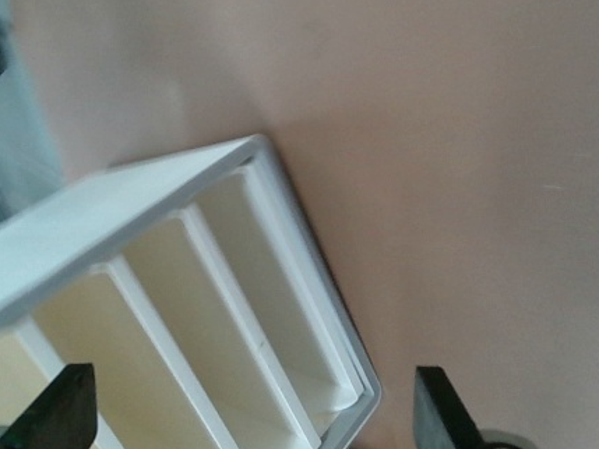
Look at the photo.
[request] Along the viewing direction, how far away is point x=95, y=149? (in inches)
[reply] 27.2 inches
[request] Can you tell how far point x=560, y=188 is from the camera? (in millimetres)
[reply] 298 millimetres
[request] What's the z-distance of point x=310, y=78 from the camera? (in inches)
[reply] 14.9 inches
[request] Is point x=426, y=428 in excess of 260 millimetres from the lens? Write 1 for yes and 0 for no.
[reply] 0
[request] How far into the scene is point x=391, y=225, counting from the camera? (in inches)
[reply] 15.8 inches
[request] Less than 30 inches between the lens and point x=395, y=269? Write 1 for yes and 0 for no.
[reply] 1
